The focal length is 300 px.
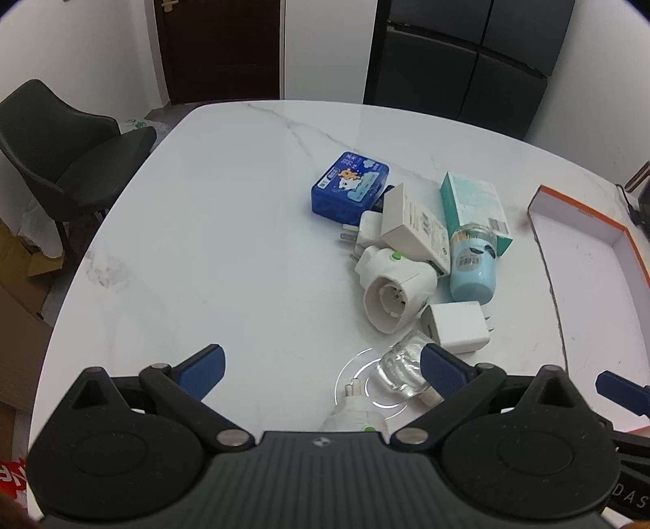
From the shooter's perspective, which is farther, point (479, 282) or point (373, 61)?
point (373, 61)

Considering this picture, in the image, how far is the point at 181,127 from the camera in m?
0.422

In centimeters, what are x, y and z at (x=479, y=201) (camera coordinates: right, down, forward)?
(18.2, -9.1, 31.5)

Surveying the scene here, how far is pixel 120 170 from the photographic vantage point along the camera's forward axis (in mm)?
782

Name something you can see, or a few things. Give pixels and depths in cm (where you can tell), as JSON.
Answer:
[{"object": "white charger", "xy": [456, 325], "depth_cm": 22.8}, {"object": "white plug-in socket", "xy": [396, 291]}, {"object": "white plug", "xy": [357, 418], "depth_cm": 17.1}, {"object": "white box", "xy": [414, 226], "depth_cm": 24.1}, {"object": "teal box", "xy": [473, 203], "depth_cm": 31.0}, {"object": "light-blue jar", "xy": [473, 265], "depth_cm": 24.7}]

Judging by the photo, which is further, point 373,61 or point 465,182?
point 373,61

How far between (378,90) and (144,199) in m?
1.156

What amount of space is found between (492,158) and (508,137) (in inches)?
5.71

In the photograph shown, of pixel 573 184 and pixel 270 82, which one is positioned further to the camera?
pixel 270 82

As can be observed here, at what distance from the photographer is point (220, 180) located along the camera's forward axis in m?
0.344

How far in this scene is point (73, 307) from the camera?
0.232m

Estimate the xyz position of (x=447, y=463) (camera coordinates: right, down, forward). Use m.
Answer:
(0.024, 0.037, 0.049)

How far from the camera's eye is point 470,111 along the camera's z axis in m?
1.128

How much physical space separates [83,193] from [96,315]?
80.5cm

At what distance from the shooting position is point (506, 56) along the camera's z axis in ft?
2.853

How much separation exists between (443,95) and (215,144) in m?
1.148

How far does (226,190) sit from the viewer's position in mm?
334

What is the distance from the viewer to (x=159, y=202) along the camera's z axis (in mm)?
318
